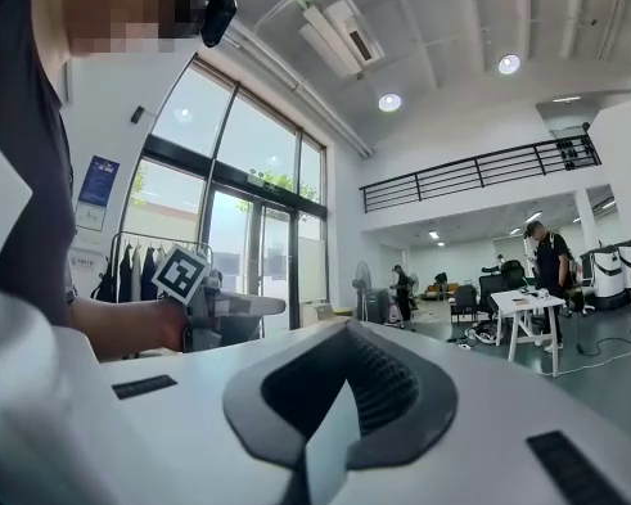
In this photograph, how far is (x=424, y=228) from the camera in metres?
4.744

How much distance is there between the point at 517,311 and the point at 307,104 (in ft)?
16.590

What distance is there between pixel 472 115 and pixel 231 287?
641.8 cm

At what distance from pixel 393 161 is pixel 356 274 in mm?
3437

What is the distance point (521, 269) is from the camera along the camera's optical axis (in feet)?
7.347

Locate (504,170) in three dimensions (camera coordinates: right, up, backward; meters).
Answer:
(4.145, 1.743, -2.837)

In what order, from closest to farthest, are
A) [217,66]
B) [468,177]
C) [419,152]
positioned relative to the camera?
[217,66]
[468,177]
[419,152]

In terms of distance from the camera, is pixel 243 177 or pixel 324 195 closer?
pixel 243 177

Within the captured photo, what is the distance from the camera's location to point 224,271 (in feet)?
8.426

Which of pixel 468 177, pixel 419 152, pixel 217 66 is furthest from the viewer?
pixel 419 152

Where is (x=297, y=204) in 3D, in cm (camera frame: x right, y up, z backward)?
(-36.1, 91.2, -371.2)

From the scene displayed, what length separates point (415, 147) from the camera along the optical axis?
166.97 inches

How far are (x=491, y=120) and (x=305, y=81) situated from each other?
4.565 m

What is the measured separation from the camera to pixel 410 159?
4334 millimetres

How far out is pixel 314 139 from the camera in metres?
4.370

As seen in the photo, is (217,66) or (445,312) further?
(445,312)

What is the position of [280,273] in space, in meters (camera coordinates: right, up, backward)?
(-0.592, -0.353, -3.360)

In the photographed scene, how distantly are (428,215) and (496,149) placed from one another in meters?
2.366

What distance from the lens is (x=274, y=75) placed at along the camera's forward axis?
289.1cm

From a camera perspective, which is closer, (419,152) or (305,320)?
(305,320)

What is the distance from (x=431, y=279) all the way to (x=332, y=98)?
802.2 cm

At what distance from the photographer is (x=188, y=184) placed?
7.577 ft

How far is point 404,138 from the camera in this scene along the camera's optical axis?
445.2cm
